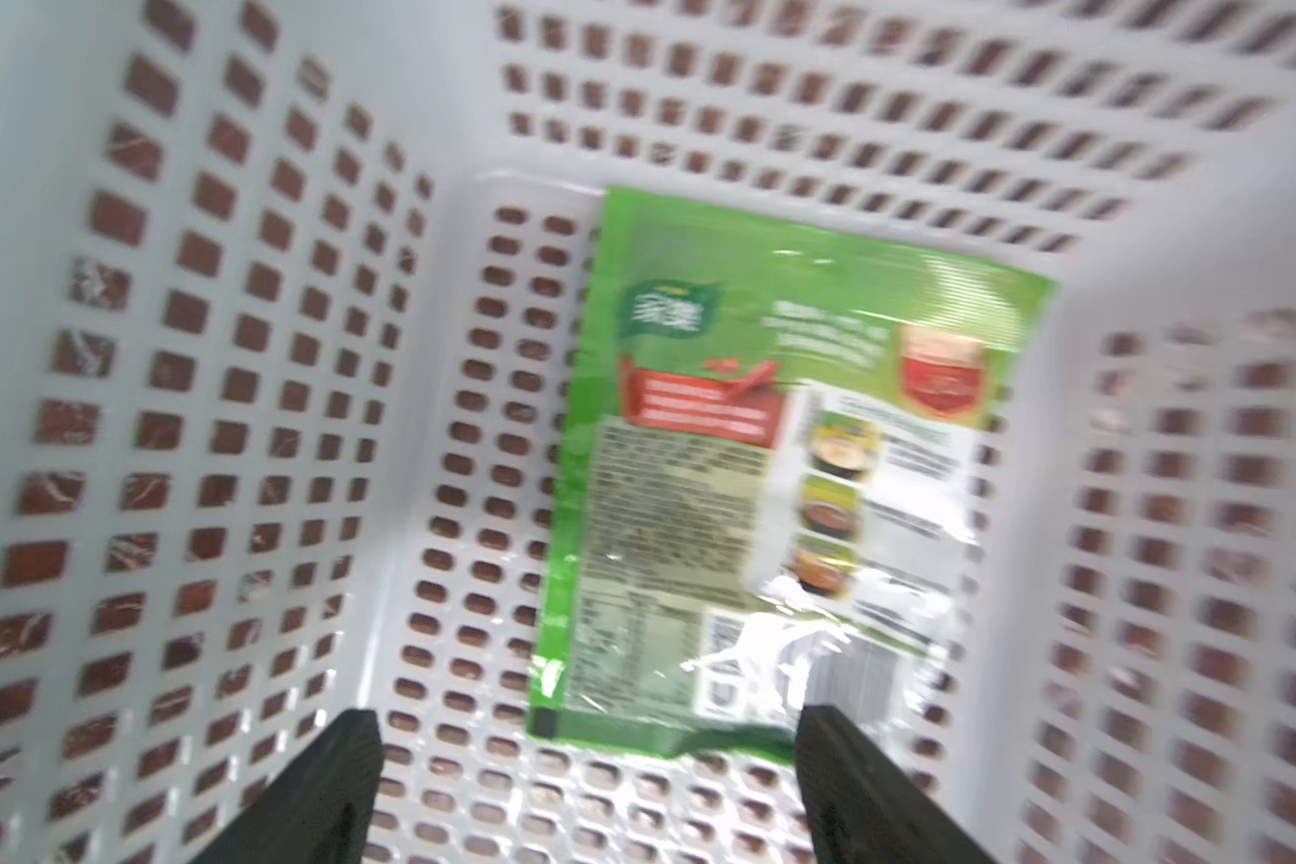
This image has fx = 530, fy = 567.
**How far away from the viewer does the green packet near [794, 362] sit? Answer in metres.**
0.152

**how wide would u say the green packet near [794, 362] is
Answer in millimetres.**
116

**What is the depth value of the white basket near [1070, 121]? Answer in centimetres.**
11.8

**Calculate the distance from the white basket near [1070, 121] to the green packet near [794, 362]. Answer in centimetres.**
7.6

